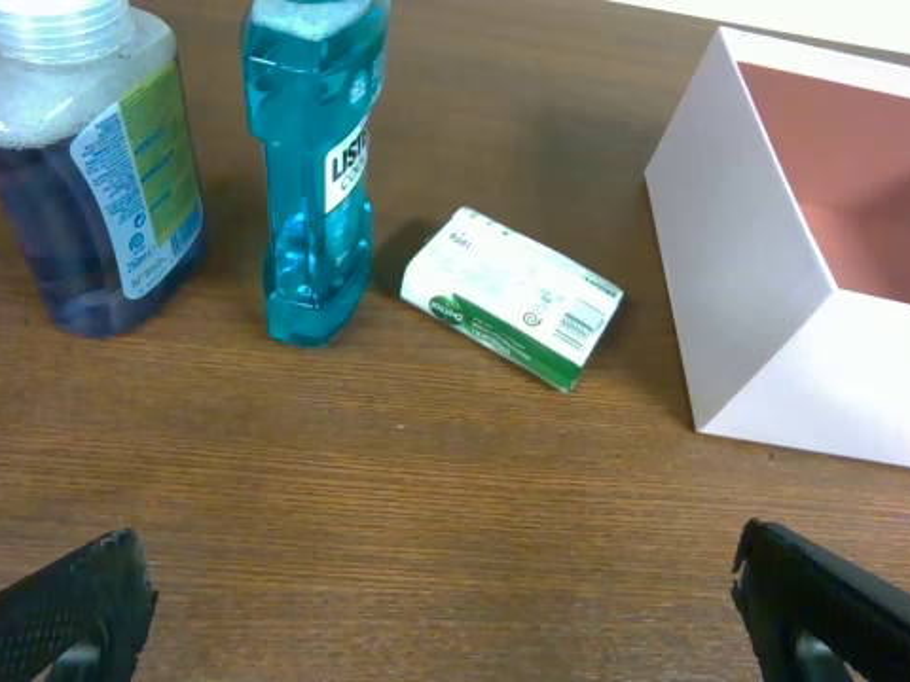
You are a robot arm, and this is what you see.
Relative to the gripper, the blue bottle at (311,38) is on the left.
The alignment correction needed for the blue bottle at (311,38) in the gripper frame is 3.8 centimeters left and 7.3 centimeters up.
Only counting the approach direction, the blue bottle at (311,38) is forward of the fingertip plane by 11.6 centimeters.
